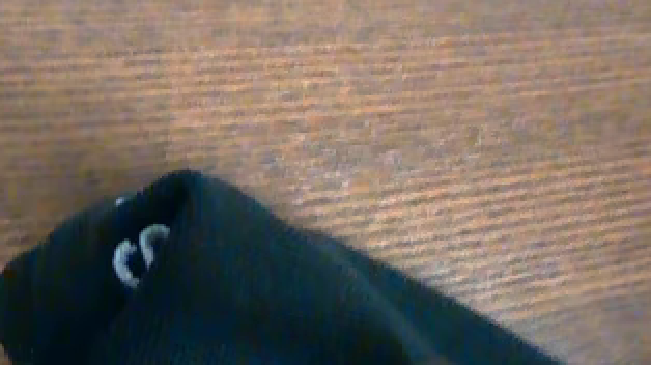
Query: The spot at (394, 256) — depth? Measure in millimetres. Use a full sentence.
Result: Seen from the camera, the spot at (394, 256) lies at a depth of 138 millimetres.
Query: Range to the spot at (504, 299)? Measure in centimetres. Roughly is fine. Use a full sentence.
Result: The estimated depth of the spot at (504, 299) from the camera is 15 centimetres.
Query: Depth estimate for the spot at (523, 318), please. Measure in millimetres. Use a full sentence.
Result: In this image, the depth of the spot at (523, 318) is roughly 149 millimetres.
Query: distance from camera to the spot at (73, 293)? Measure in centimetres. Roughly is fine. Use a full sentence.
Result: The range from the camera to the spot at (73, 293) is 10 centimetres.
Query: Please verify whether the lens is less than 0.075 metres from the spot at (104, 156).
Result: No.
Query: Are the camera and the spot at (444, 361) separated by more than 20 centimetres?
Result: No.
